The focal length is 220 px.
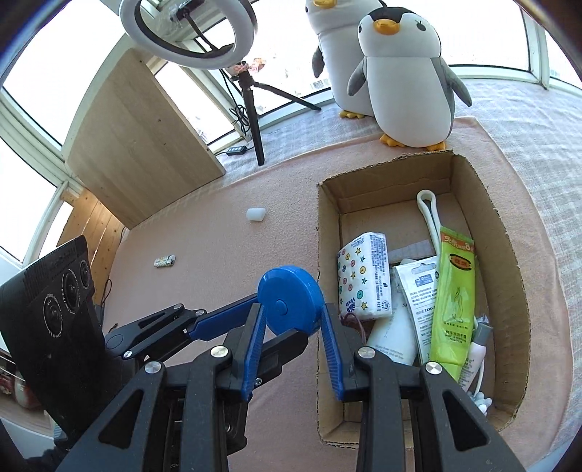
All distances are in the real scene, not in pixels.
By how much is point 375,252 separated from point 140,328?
0.202 metres

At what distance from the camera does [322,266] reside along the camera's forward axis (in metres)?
0.201

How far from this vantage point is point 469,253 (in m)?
0.172

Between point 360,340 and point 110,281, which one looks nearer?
point 360,340

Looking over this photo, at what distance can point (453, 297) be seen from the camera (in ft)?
0.500

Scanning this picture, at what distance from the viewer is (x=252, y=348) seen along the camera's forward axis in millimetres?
83

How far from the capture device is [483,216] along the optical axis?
15.5 centimetres

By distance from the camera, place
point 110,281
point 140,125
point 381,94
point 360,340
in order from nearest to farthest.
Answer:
point 360,340, point 381,94, point 140,125, point 110,281

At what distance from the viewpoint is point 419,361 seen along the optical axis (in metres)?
0.154

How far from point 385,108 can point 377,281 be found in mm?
229

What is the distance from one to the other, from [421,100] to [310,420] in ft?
1.282

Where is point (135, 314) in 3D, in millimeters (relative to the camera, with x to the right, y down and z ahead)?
(-396, 159, 448)

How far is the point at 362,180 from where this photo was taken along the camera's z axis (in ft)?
0.765

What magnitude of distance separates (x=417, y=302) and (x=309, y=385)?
14.2 cm

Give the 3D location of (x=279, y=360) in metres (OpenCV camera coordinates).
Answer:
(-0.006, 0.057, 0.107)

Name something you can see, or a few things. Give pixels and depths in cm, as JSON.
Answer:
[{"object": "star-patterned tissue pack", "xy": [364, 280], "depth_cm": 18.0}, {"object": "green tube", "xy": [455, 291], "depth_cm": 15.4}, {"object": "round blue disc", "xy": [291, 291], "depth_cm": 12.9}, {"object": "small white cylinder", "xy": [255, 215], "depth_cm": 35.7}, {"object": "tripod", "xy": [251, 98], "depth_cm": 35.6}, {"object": "wooden panel", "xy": [139, 146], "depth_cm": 42.9}]

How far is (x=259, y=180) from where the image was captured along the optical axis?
1.352ft

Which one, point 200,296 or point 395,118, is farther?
point 200,296
